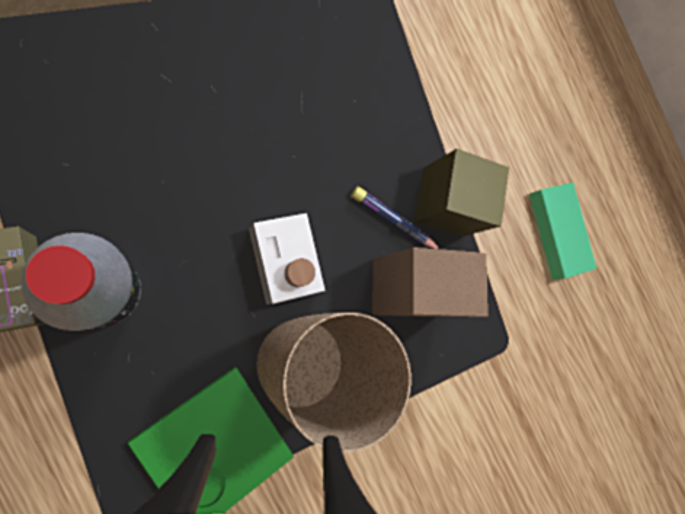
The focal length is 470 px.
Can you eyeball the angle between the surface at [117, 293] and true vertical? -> 27 degrees
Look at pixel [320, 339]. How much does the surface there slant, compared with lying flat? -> 1 degree
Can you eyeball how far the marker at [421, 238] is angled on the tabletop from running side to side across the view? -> 30 degrees
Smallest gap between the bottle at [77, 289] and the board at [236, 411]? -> 3 inches
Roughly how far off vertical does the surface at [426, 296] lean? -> 90 degrees
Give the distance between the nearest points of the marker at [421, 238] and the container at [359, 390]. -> 5 inches
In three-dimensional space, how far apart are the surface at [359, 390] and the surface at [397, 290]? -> 4 inches
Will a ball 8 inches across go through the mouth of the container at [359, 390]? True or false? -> false
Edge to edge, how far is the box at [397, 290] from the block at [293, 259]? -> 2 inches
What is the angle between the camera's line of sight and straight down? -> 21 degrees
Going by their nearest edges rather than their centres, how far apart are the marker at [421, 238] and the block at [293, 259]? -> 2 inches
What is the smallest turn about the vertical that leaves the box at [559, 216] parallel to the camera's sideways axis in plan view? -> 75 degrees
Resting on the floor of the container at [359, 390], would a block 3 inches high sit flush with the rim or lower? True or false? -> true
